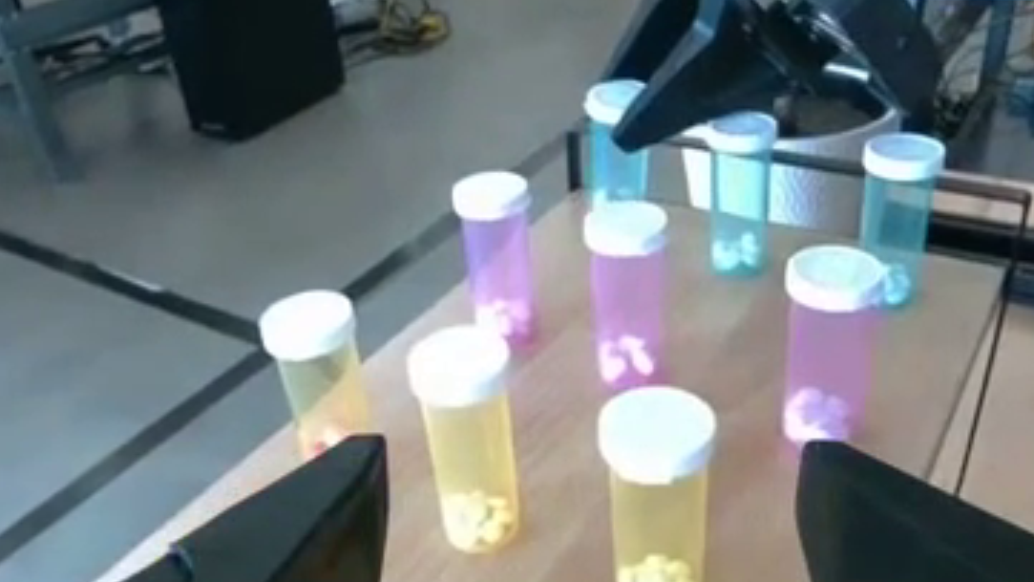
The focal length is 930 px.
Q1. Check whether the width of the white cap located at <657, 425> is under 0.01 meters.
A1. No.

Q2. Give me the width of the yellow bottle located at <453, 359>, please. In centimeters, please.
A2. Roughly 2.2 centimeters.

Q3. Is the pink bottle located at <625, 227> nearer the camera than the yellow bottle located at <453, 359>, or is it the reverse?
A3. The yellow bottle.

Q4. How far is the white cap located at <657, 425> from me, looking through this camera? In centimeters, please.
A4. Roughly 21.5 centimeters.

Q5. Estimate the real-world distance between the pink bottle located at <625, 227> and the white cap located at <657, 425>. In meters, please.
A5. Roughly 0.100 meters.

